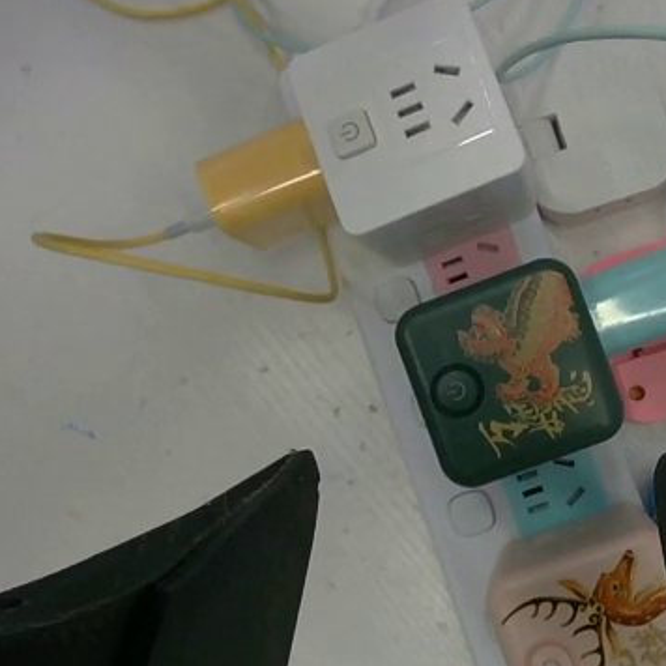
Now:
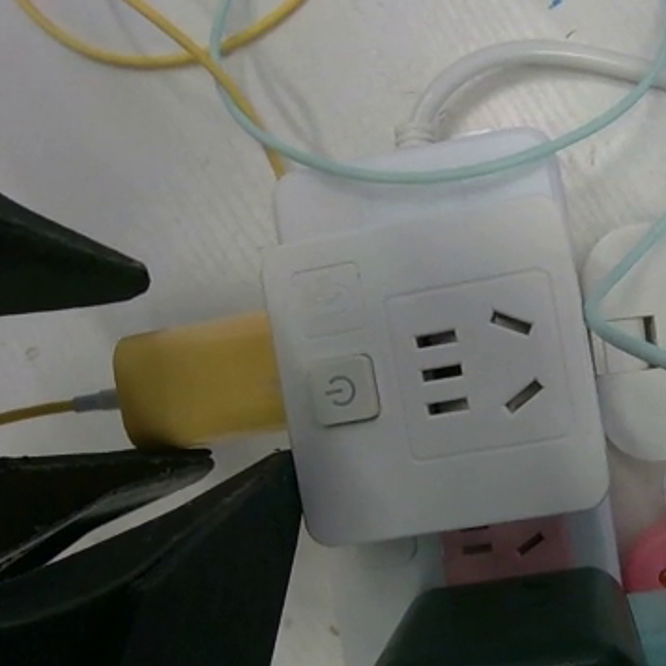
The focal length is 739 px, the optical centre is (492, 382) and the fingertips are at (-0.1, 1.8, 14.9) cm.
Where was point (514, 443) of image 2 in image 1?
[462, 142]
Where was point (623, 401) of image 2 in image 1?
[546, 175]
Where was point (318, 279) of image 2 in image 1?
[324, 73]
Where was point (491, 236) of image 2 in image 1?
[426, 22]
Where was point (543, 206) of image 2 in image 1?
[456, 2]
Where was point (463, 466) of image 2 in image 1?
[432, 163]
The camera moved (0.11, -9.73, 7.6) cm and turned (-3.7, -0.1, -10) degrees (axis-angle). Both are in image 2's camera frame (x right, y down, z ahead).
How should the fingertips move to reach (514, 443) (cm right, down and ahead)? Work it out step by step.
Match in image 1: (462, 142)
Lens distortion: small
With the camera's turn undone = (462, 142) rotated by (3.7, 0.1, 10) degrees = (510, 87)
Parallax in y = 87 - 443 = -356 px
Pixels from centre = 87 - 382 = -295 px
Depth = (focal length · move down - pixels from centre · move ahead) / parallax = (739 · (-9.73) - (-295) · 7.6) / (-356) = (-7190.47 - (-2242)) / (-356) = -4948.47 / (-356) = 13.9 cm
Right of the camera = (x - centre x) · depth / focal length = (514 - 492) · 13.9 / 739 = 0.4 cm
Down from the camera = (y - centre y) · depth / focal length = (443 - 382) · 13.9 / 739 = 1.1 cm
Offset = (right, down, depth) - fingertips = (0.4, 1.1, 13.9) - (-0.1, 1.8, 14.9) = (0.5, -0.7, -1.0) cm
Is that point where the fingertips would close? maybe
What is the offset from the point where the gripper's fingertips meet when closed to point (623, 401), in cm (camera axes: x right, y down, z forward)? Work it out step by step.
Match in image 1: (546, 175)
Lens distortion: small
With the camera's turn undone = (546, 175) rotated by (3.7, 0.1, 10) degrees = (588, 136)
Parallax in y = 136 - 401 = -265 px
Pixels from centre = 136 - 382 = -246 px
Depth = (focal length · move down - pixels from centre · move ahead) / parallax = (739 · (-9.73) - (-246) · 7.6) / (-265) = (-7190.47 - (-1869.6)) / (-265) = -5320.87 / (-265) = 20.1 cm
Right of the camera = (x - centre x) · depth / focal length = (623 - 492) · 20.1 / 739 = 3.6 cm
Down from the camera = (y - centre y) · depth / focal length = (401 - 382) · 20.1 / 739 = 0.5 cm
Offset = (right, down, depth) - fingertips = (3.6, 0.5, 20.1) - (-0.1, 1.8, 14.9) = (3.7, -1.3, 5.2) cm
Is that point where the fingertips would close? no
